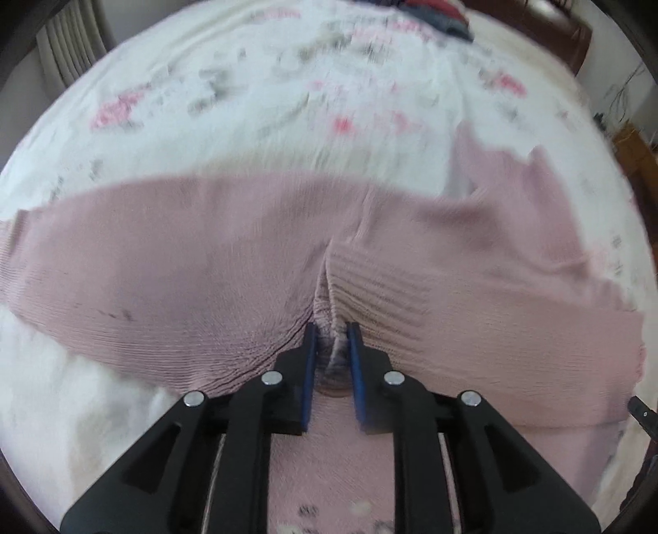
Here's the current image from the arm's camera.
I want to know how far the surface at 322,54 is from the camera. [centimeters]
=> 26.2 centimetres
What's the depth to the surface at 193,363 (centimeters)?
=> 12.6 centimetres
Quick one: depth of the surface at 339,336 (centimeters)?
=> 12.5 centimetres
